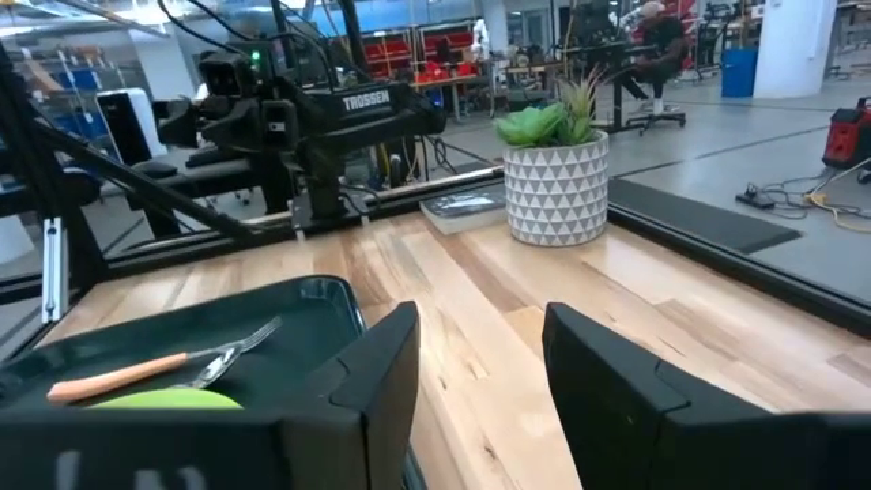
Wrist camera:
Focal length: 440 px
### How far should the end effector advance along its axis to be level with the fork at <79, 388>? (Unit: centimetres) Return JSON.
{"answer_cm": 21.8}

### What's the left-right separation from the fingertips to the tray at <313, 301>? (Unit: centimetres) Return JSON. Positive means right.
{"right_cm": -15.7}

### The fork at <79, 388> — how much sideways and how much up or down to line up? (Unit: centimetres) Return JSON. Positive means right and down.
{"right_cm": -32.6, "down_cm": 19.5}

### distance camera the tray at <313, 301>
(Unit: centimetres) Return JSON.
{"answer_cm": 51.6}

